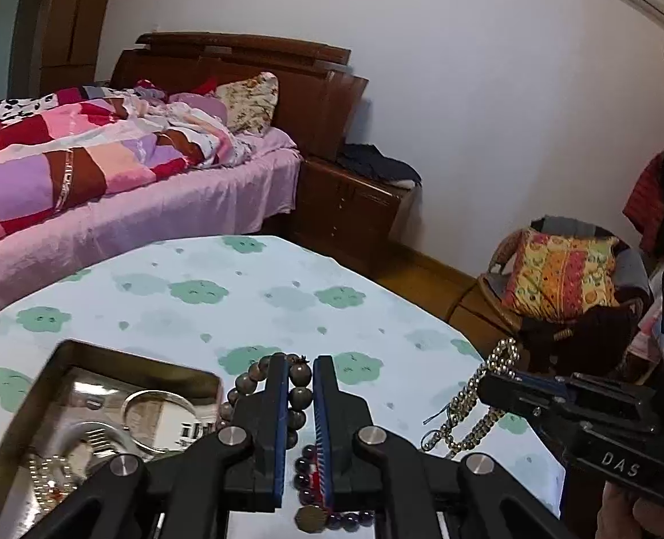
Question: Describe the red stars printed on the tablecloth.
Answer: The tablecloth is printed with green clouds, not red stars.

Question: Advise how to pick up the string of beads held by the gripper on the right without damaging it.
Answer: grip it gently and avoid pulling the string

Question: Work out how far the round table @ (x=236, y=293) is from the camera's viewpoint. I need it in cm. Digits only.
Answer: 41.8

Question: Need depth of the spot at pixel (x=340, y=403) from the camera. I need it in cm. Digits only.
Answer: 9.4

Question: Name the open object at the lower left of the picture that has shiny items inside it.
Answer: a metal tin

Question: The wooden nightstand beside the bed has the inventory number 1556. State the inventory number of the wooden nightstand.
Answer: 1556

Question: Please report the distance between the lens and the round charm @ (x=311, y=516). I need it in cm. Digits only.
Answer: 21.1

